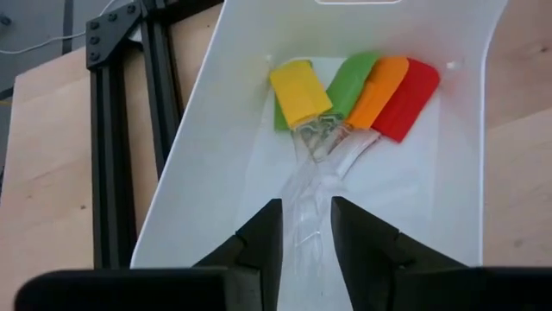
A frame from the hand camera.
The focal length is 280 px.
left or right from the fingertips to the white bin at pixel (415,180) ... right
lens-to-white bin distance (millimeters) ... 177
